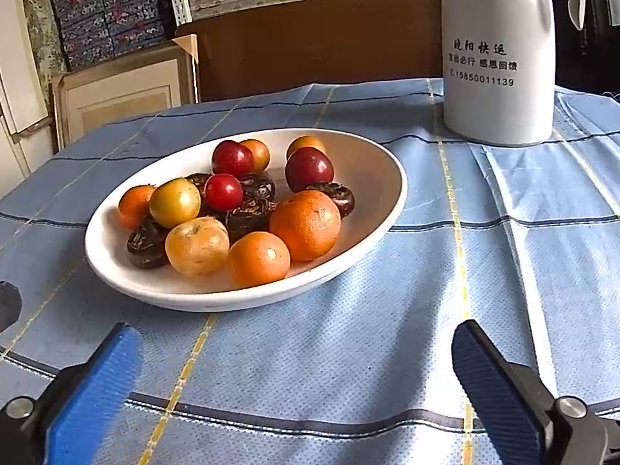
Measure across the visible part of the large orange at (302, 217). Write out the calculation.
True size ≈ 4.1 cm
Edge pixels: (288, 199), (328, 251)
Size in the image = sqrt((328 - 288)^2 + (251 - 199)^2) = 66 px
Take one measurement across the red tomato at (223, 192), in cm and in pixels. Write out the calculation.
True size ≈ 2.9 cm
Edge pixels: (203, 192), (242, 192)
Size in the image = 242 - 203 = 39 px
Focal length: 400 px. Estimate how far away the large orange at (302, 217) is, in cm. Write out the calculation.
Distance = focal length * true size / size in the image = 400 * 4.1 / 66 = 24.8 cm
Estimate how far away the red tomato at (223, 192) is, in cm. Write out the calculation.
Distance = focal length * true size / size in the image = 400 * 2.9 / 39 = 29.7 cm
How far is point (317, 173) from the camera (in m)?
0.32
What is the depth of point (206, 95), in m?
1.26
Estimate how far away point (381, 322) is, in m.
0.22
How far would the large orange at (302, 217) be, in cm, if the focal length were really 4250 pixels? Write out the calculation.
Distance = focal length * true size / size in the image = 4250 * 4.1 / 66 = 264.0 cm
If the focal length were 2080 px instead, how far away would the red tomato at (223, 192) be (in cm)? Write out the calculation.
Distance = focal length * true size / size in the image = 2080 * 2.9 / 39 = 154.7 cm
